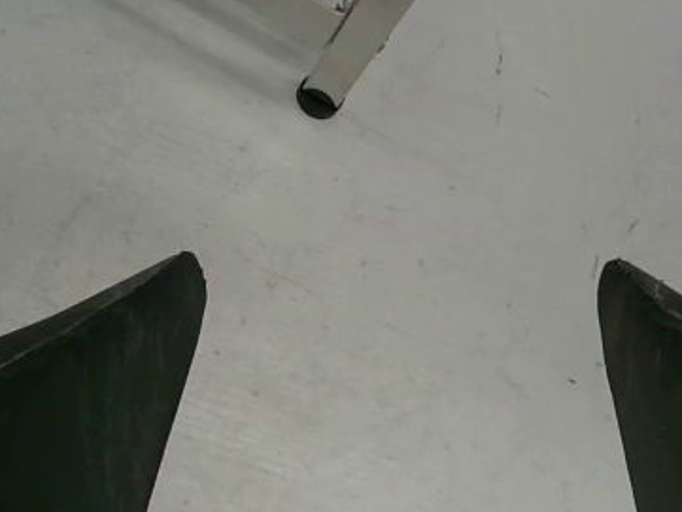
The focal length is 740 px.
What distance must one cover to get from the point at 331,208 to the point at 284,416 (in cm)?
10.1

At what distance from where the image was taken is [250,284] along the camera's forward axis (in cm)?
34.1

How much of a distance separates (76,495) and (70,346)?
0.066ft

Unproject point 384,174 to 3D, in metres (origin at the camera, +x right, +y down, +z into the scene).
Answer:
(0.023, -0.042, 0.382)

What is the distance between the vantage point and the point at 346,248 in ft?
1.190

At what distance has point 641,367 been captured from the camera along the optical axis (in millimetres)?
118

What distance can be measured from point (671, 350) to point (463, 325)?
10.63 inches

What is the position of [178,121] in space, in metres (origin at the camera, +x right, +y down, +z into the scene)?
(-0.075, -0.063, 0.352)

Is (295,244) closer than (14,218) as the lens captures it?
No

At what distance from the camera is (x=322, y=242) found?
1.178 ft

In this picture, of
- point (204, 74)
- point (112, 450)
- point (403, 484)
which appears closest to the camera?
point (112, 450)

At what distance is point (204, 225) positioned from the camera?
0.342m

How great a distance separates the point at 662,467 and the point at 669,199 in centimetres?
38.3

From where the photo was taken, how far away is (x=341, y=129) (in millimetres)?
381

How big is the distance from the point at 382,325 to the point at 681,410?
0.848 ft

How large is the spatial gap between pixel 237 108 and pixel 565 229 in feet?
0.636

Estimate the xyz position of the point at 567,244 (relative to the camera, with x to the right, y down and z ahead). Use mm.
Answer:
(129, -6, 411)

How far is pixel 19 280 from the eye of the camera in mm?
310

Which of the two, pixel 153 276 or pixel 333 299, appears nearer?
pixel 153 276

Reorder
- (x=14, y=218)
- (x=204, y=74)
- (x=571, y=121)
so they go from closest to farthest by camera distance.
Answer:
(x=14, y=218), (x=204, y=74), (x=571, y=121)

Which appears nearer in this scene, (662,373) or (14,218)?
(662,373)

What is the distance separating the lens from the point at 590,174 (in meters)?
0.432

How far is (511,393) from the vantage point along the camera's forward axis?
1.213ft
